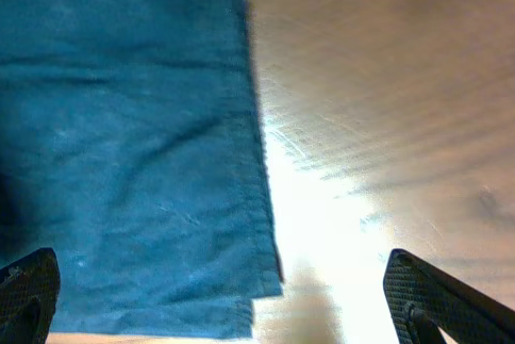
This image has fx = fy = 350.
Operator: how far to the cloth at <72, 140> from the fingertips
Use inches. Digits only.
Robot: 5.9
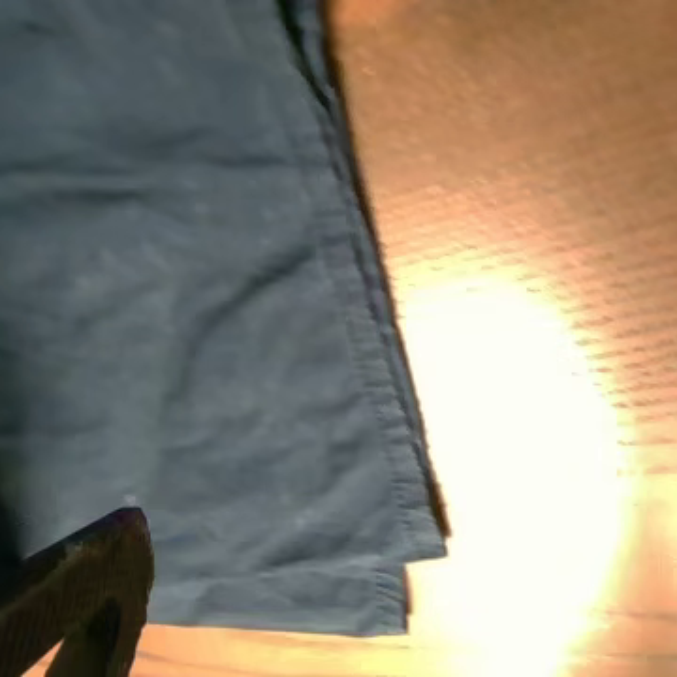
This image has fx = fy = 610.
Operator: how far to the cloth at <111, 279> from the fingertips
Use inches. Digits only.
Robot: 7.4
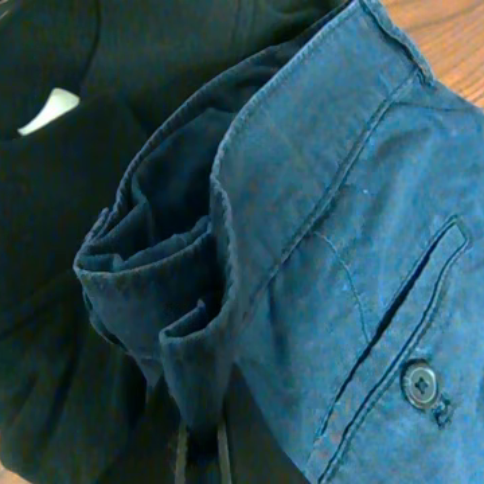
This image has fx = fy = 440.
Operator: how far to the cloth at <342, 242> from the fingertips
Use inches. Digits only.
Robot: 4.1
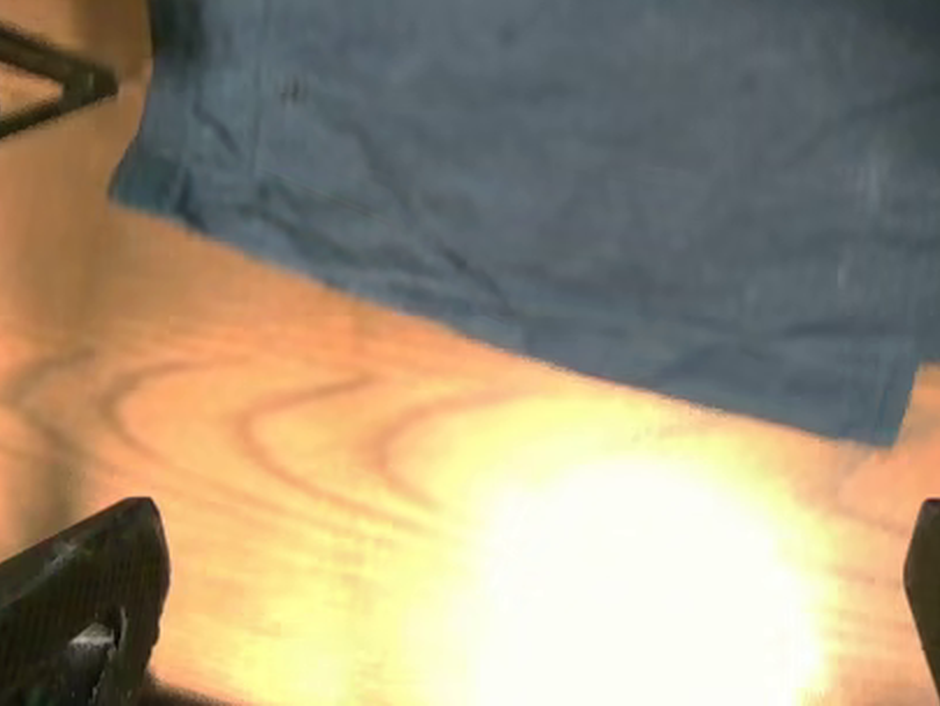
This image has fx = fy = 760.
Operator: how far to the cloth at <599, 105> from the fingertips
Use inches. Digits only.
Robot: 13.1
